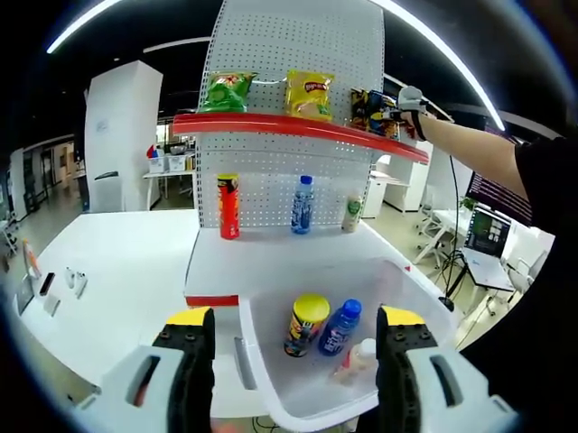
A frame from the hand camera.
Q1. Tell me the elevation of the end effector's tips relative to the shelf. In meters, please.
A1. 0.239

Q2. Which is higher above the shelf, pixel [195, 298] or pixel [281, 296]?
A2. pixel [281, 296]

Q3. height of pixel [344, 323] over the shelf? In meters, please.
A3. 0.000

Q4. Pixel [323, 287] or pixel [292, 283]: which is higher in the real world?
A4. pixel [292, 283]

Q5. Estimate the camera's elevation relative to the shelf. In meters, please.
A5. 0.336

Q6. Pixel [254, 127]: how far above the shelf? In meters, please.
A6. 0.351

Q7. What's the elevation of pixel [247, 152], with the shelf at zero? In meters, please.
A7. 0.273

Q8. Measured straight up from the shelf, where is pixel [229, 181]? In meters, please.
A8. 0.196

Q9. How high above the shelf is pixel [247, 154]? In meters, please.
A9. 0.265

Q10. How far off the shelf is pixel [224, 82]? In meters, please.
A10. 0.461

